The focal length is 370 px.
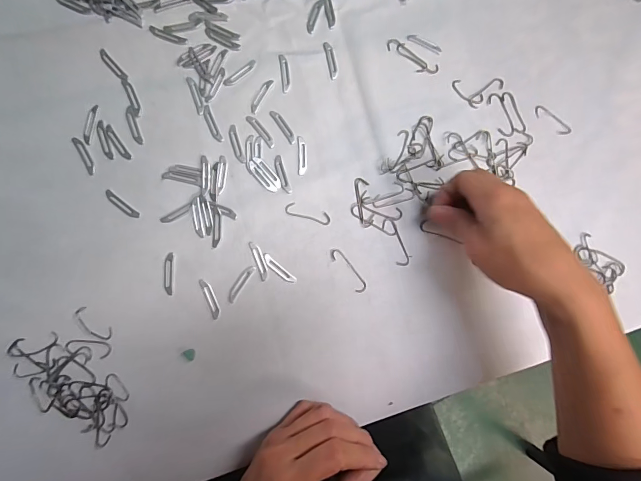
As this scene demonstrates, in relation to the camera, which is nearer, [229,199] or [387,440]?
[229,199]

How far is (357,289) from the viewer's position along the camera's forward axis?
0.315 metres

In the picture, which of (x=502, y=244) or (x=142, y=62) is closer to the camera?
(x=502, y=244)

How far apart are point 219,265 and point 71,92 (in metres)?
0.188

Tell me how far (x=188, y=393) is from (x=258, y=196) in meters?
0.168

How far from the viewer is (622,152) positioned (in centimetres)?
35.8

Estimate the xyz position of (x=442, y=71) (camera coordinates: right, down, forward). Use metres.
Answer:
(0.115, -0.160, 0.346)

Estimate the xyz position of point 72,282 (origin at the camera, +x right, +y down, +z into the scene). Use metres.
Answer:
(-0.194, 0.032, 0.285)

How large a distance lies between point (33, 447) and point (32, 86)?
0.932ft

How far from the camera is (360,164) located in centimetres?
32.8

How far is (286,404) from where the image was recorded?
299 mm

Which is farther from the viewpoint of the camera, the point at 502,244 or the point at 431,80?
the point at 431,80

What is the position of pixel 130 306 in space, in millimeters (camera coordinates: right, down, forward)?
(-151, 52, 290)

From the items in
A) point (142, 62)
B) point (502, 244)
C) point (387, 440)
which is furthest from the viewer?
point (387, 440)

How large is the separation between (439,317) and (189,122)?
0.275 meters

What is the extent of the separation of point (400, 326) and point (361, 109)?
197mm

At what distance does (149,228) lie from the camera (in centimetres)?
29.8

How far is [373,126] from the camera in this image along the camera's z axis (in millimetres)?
333

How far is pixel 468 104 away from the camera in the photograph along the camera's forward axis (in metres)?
0.344

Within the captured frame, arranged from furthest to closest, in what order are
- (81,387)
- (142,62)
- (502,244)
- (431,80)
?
(431,80) > (142,62) > (81,387) > (502,244)

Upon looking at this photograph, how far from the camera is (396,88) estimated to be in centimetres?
33.9

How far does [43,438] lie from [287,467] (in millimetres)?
192

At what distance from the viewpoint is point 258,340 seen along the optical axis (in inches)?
11.87
